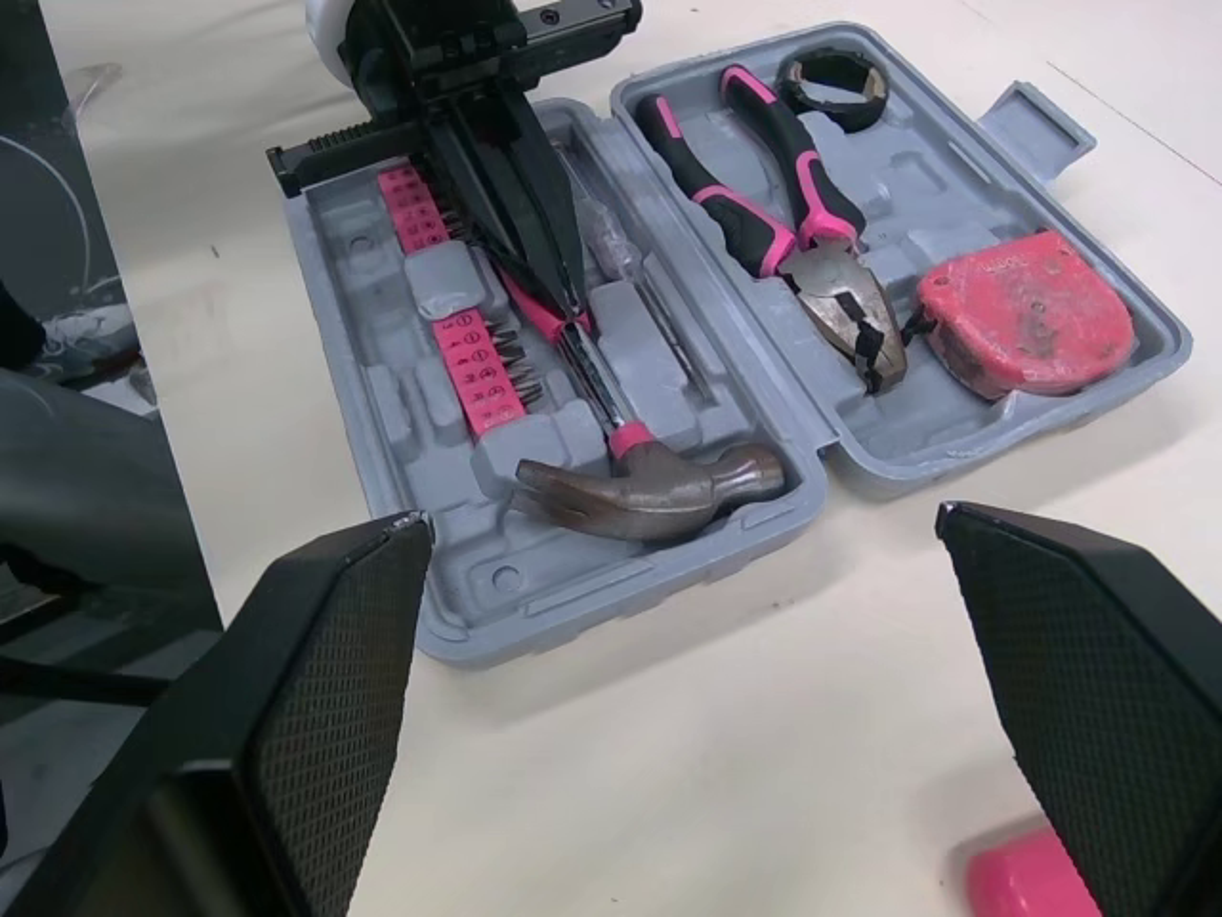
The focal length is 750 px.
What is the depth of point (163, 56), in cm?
34.9
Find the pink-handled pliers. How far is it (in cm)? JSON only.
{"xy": [806, 176], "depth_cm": 26.1}
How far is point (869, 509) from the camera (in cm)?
21.9
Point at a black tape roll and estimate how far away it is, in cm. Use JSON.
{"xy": [837, 79], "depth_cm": 31.0}
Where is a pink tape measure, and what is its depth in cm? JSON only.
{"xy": [1022, 316], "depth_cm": 22.6}
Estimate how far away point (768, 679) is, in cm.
19.5
